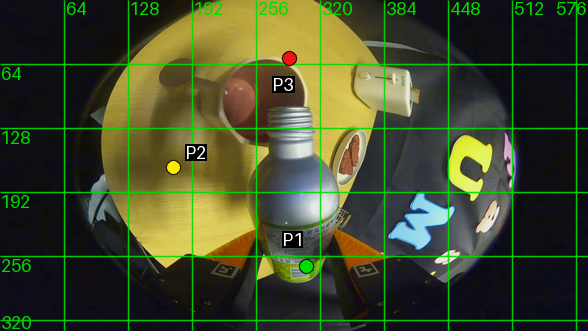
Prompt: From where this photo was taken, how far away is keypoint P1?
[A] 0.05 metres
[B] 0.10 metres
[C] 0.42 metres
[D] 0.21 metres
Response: B

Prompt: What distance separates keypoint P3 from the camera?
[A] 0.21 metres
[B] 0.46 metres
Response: A

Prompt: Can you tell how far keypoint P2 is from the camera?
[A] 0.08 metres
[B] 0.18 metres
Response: B

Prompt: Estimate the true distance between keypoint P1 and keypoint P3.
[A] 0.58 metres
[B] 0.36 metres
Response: B

